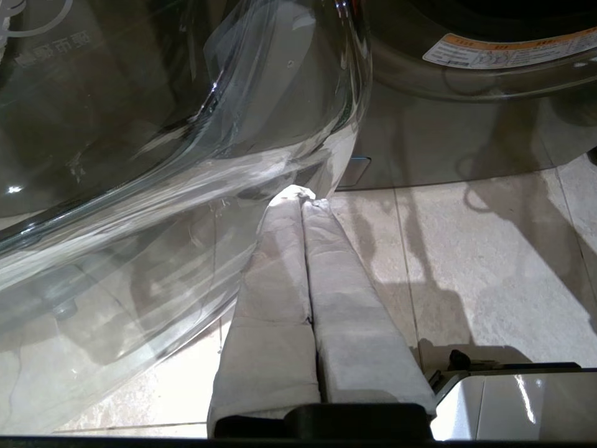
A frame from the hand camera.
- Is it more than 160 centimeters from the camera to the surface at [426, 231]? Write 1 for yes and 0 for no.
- 0
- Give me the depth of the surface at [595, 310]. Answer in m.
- The surface at [595, 310] sits about 0.779 meters away.
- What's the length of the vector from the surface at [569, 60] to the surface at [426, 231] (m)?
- Just about 0.354 meters.
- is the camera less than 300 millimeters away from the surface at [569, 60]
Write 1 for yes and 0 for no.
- 0
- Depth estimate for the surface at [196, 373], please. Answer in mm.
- It's 680 millimeters away.
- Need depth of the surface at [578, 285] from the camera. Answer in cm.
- Looks like 79.2 centimeters.
